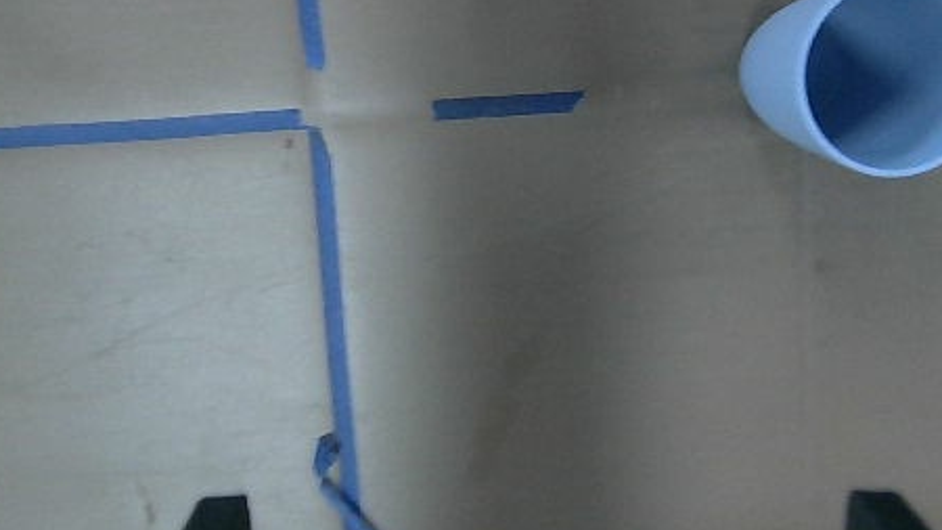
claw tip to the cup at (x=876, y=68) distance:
0.349 meters
